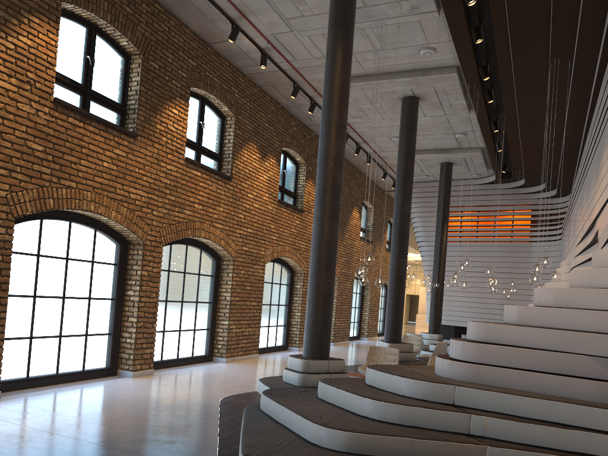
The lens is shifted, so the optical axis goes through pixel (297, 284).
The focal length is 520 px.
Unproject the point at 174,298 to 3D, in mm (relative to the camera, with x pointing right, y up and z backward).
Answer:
(-2363, -273, -10002)

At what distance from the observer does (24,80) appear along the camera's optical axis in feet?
21.1

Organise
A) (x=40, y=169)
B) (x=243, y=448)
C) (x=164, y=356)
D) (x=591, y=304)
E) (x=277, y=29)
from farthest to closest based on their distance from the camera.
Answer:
(x=164, y=356) > (x=277, y=29) > (x=40, y=169) > (x=591, y=304) > (x=243, y=448)

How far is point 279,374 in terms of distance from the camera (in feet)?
33.0

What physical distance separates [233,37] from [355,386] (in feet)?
22.0

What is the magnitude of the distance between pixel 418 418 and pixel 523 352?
106cm

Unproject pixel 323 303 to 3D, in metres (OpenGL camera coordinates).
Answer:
(0.34, -0.25, -7.10)

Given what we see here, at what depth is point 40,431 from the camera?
204 inches

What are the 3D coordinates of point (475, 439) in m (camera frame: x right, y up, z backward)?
(1.38, -1.20, -4.06)

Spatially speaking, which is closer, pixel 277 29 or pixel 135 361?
pixel 135 361

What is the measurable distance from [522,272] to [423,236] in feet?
12.5

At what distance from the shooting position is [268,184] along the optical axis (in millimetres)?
12411

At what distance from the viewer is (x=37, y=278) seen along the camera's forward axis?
7.20m

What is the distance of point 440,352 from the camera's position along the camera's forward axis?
463 inches

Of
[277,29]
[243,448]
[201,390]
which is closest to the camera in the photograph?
[243,448]

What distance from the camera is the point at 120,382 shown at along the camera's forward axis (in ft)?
26.6

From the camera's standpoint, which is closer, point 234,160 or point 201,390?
point 201,390

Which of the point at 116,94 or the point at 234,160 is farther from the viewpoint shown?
the point at 234,160

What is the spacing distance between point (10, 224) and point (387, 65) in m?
7.34

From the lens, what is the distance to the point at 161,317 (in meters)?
9.71

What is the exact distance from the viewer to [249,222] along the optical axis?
11.7 m

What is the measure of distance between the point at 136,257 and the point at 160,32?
12.2ft

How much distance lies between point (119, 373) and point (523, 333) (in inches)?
256
